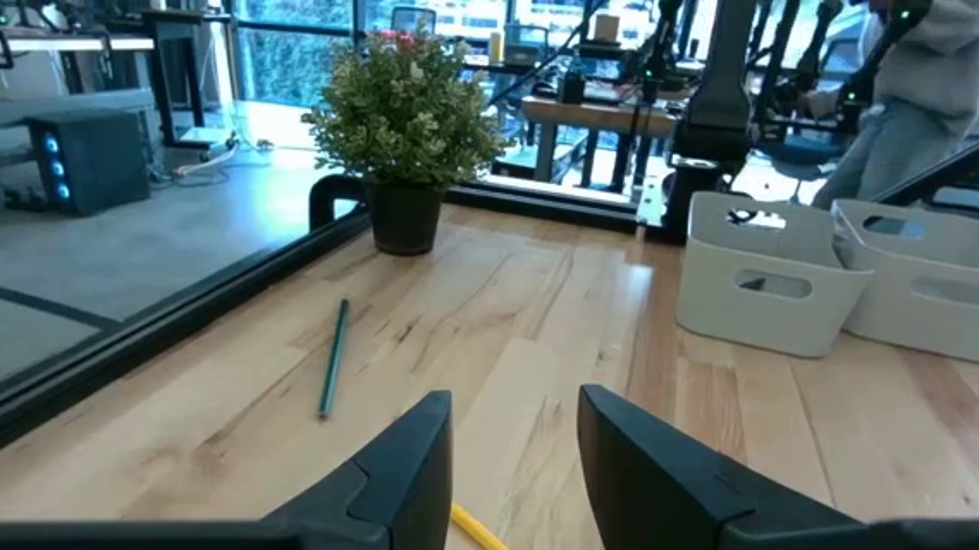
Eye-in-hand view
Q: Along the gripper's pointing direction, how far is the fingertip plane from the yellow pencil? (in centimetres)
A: About 13.0 cm.
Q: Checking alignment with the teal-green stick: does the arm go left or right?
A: I'd say left.
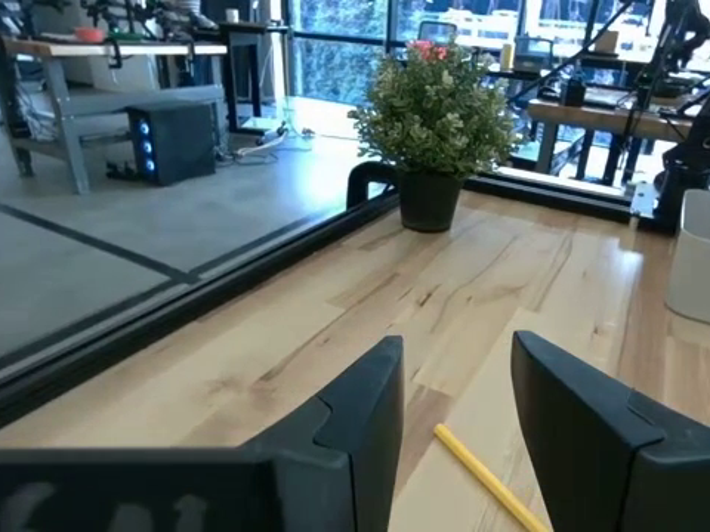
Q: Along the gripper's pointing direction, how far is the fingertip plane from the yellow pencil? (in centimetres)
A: About 10.8 cm.
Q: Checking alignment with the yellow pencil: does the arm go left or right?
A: I'd say right.
